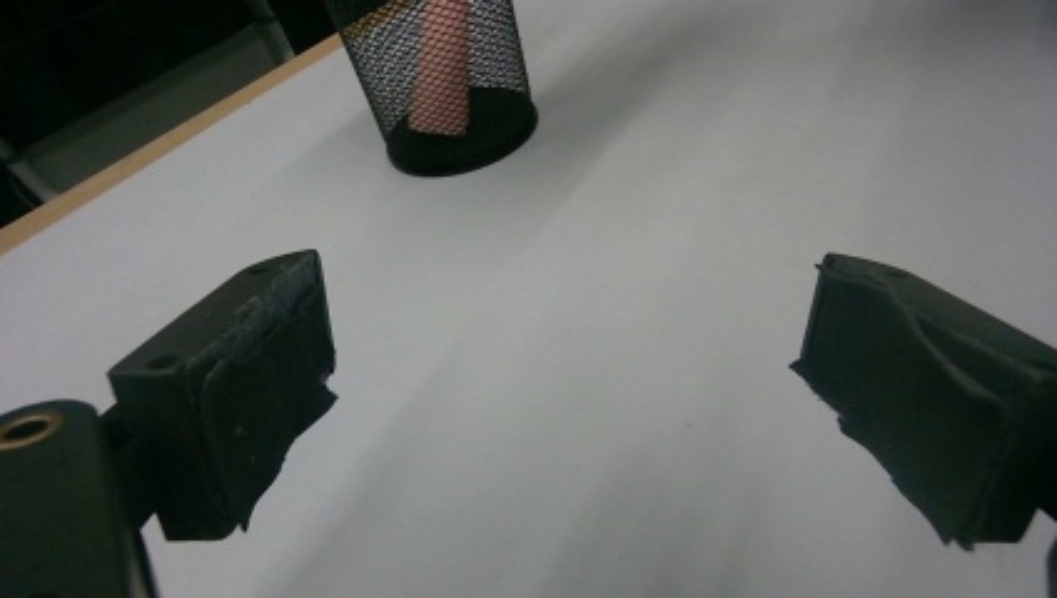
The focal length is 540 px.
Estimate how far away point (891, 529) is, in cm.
12.1
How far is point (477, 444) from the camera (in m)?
0.158
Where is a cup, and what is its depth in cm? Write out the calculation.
Pixel: (482, 118)
Edge pixels: (365, 94), (521, 58)
Size in the image = √((521 - 365)² + (94 - 58)²) = 160 px
Real size ≈ 7.6 cm
Distance = focal length · real size / size in the image = 540 · 7.6 / 160 = 25.6 cm
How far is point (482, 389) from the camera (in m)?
0.172
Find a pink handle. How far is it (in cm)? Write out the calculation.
Pixel: (440, 63)
Edge pixels: (420, 66), (467, 69)
Size in the image = √((467 - 420)² + (69 - 66)²) = 47 px
Real size ≈ 2.2 cm
Distance = focal length · real size / size in the image = 540 · 2.2 / 47 = 25.3 cm
